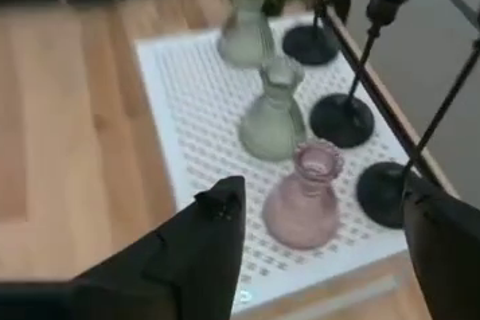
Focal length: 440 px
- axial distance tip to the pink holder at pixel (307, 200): 22.0 cm
